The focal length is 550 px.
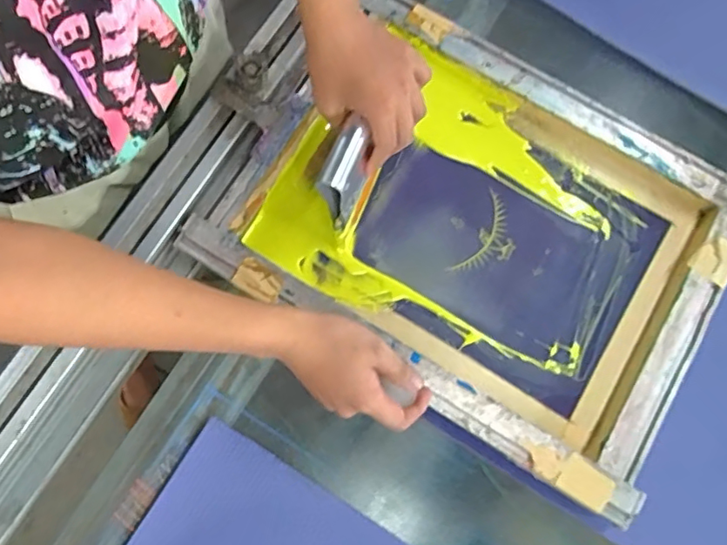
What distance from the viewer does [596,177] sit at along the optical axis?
64.2 cm

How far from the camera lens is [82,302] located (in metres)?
0.341

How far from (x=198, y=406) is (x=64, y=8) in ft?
1.199

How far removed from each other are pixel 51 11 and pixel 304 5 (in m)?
0.216

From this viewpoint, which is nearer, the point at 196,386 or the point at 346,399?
the point at 346,399

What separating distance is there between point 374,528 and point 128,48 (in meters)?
0.456

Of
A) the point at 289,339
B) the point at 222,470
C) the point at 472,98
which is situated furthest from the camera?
the point at 472,98

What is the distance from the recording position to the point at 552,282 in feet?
1.993

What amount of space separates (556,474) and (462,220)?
26.6 centimetres

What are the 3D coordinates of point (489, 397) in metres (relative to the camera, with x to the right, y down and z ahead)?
(0.118, 0.120, 0.539)

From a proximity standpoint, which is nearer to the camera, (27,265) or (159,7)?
(27,265)

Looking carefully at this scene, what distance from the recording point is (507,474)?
550 mm

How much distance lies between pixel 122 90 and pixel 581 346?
488mm

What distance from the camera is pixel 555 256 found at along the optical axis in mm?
612

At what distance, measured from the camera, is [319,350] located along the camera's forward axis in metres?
0.443

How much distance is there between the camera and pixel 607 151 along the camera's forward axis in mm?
635

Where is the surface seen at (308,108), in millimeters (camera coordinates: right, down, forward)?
(-61, -175, 588)

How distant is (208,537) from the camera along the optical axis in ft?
1.639

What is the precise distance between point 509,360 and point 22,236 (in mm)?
453

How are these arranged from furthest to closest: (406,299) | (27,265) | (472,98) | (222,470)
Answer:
1. (472,98)
2. (406,299)
3. (222,470)
4. (27,265)

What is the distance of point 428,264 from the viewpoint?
589 millimetres

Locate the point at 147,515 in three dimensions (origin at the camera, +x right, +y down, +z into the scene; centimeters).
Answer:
(-20.7, 23.3, 49.6)

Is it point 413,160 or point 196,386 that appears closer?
point 196,386
